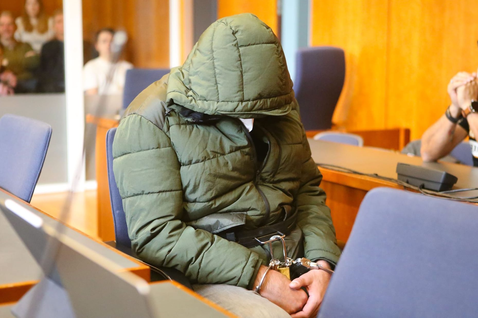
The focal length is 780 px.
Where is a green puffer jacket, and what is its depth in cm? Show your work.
Pixel: (220, 159)
Endpoints: (216, 283), (225, 17)
Size in pixels = √((225 − 216)² + (283 − 17)²) = 266 px
Actual size ≈ 63.0 cm
Depth = focal length × actual size ÷ size in pixels = 780 × 63.0 ÷ 266 = 184.7 cm
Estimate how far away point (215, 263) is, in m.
1.813
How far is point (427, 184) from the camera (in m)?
2.130
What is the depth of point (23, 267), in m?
1.490
